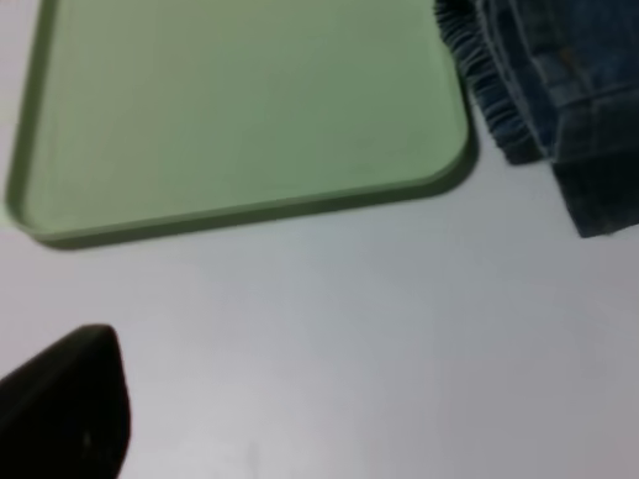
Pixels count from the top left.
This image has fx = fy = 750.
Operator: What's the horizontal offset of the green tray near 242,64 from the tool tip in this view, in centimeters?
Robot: left: 8.3 cm
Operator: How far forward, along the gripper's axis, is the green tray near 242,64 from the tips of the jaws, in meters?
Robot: approx. 0.279 m
